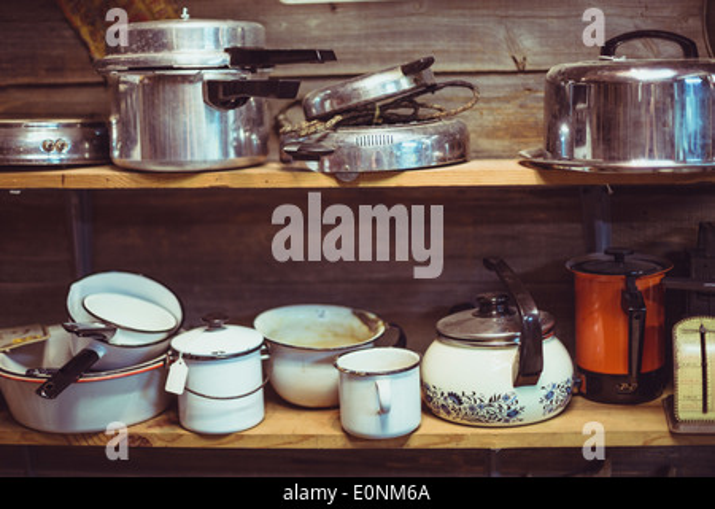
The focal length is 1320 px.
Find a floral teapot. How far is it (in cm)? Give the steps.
Position in the image: (498, 361)
Endpoints: (442, 417), (545, 312)
Size in pixels = √((545 − 442)² + (417 − 312)²) = 147 px
True size ≈ 19.4 cm
Depth = focal length × true size ÷ size in pixels = 1320 × 19.4 ÷ 147 = 174.2 cm
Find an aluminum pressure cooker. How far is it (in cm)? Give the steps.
Position in the image: (194, 93)
Endpoints: (112, 115), (334, 58)
Size in pixels = √((334 − 112)² + (115 − 58)²) = 229 px
True size ≈ 29.8 cm
Depth = focal length × true size ÷ size in pixels = 1320 × 29.8 ÷ 229 = 171.8 cm
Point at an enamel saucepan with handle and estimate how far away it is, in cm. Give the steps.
Position in the image: (115, 325)
Endpoints: (37, 390), (167, 288)
Size in pixels = √((167 − 37)² + (390 − 288)²) = 165 px
True size ≈ 22.8 cm
Depth = focal length × true size ÷ size in pixels = 1320 × 22.8 ÷ 165 = 182.4 cm
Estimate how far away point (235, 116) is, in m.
1.744
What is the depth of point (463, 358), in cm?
175.2
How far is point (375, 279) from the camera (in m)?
2.033
